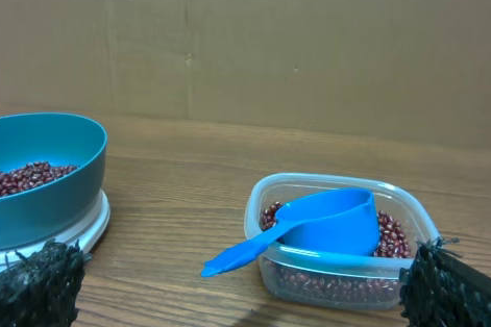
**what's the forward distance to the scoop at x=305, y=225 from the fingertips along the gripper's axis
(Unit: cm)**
13.6

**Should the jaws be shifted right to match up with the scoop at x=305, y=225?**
yes

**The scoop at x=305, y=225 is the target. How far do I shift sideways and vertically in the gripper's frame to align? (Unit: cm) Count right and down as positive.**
[4.3, 9.7]

